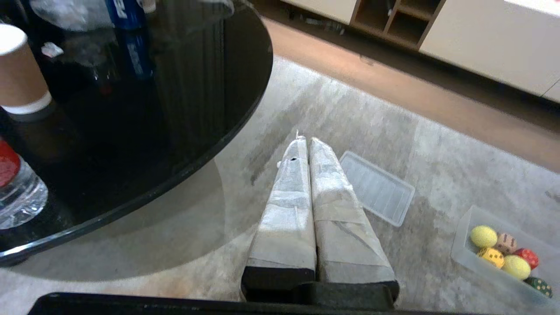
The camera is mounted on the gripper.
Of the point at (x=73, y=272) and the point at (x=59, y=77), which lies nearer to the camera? Comparing how far the point at (x=73, y=272) and the point at (x=59, y=77) are from the camera, the nearer is the point at (x=59, y=77).
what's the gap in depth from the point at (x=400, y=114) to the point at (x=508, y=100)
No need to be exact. How much farther the point at (x=508, y=100) is than the point at (x=400, y=114) from the camera: 0.20 metres.
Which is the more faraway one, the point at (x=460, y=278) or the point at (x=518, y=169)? Checking the point at (x=460, y=278) against the point at (x=518, y=169), the farther from the camera turns out to be the point at (x=518, y=169).
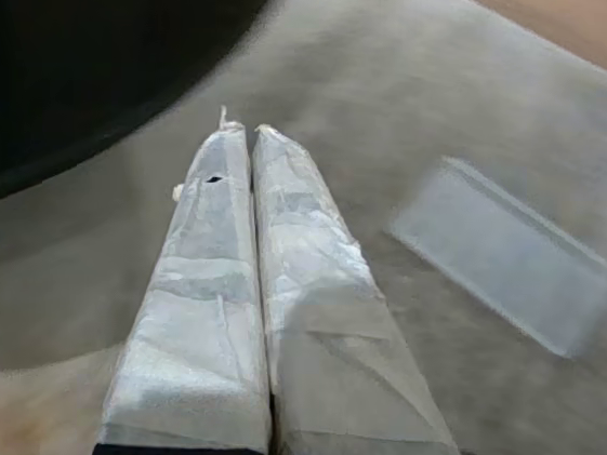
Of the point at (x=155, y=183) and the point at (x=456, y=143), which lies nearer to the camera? Comparing how far the point at (x=155, y=183) and the point at (x=456, y=143) are from the camera, the nearer is the point at (x=155, y=183).
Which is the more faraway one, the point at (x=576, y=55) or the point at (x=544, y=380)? Checking the point at (x=576, y=55) against the point at (x=544, y=380), the farther from the camera turns out to be the point at (x=576, y=55).
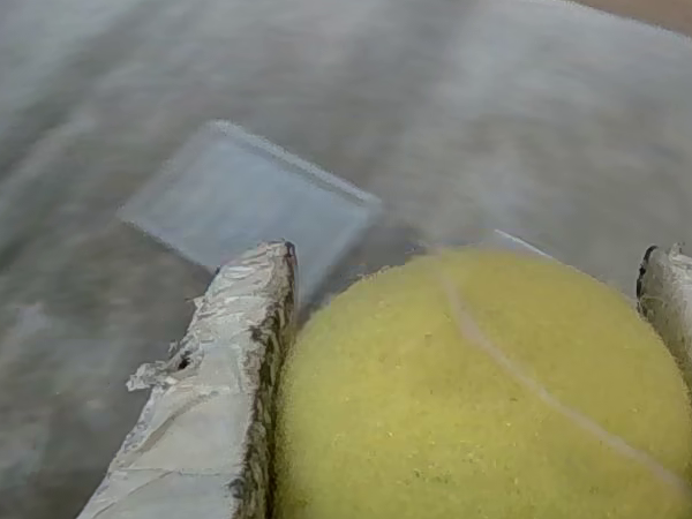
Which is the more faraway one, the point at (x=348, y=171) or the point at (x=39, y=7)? Checking the point at (x=348, y=171) against the point at (x=39, y=7), the farther from the camera turns out to be the point at (x=39, y=7).
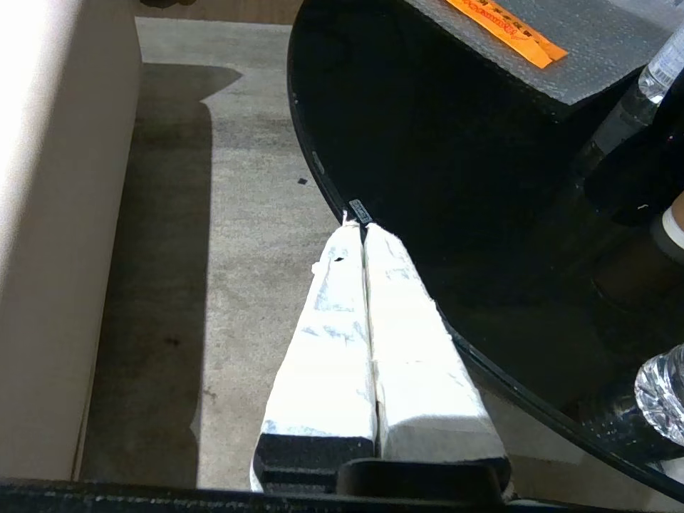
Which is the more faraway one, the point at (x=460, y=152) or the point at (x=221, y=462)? Checking the point at (x=460, y=152) against the point at (x=221, y=462), the farther from the camera turns out to be the point at (x=221, y=462).
